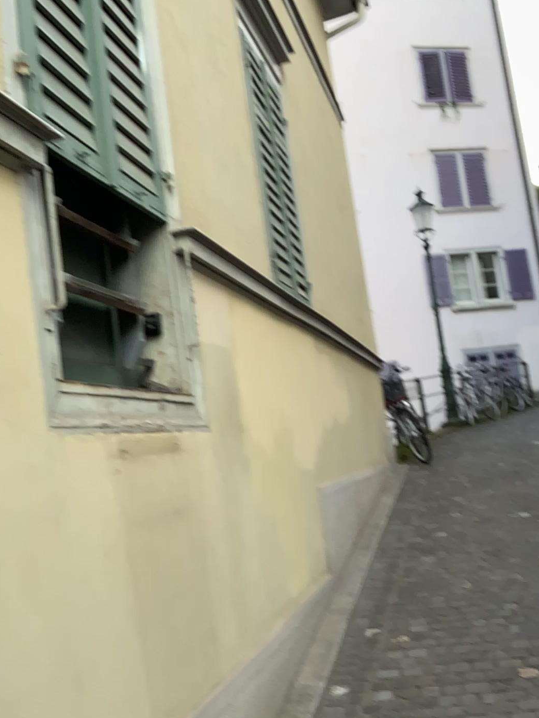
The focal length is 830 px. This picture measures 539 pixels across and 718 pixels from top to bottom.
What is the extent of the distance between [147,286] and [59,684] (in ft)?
5.37

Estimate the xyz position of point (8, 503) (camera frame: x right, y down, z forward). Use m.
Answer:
(-0.56, 0.31, 1.80)

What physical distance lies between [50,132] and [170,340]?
1001 mm

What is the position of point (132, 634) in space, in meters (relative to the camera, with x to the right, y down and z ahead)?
(-0.37, 0.74, 2.25)

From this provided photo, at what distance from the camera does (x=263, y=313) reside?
4442 mm

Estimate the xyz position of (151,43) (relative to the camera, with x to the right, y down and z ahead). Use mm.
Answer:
(-469, -1260, 3300)

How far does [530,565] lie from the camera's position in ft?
15.7

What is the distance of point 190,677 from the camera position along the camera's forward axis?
2.58 m

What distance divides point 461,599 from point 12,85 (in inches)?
136

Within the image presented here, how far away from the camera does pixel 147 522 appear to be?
248 centimetres

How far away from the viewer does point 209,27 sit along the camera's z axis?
4294 millimetres

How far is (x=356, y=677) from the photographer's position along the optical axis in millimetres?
3656

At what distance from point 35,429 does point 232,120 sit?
9.42ft

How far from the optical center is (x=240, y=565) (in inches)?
130

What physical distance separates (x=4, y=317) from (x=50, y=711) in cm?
87

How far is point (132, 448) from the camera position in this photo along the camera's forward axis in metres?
2.48

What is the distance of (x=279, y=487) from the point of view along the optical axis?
162 inches
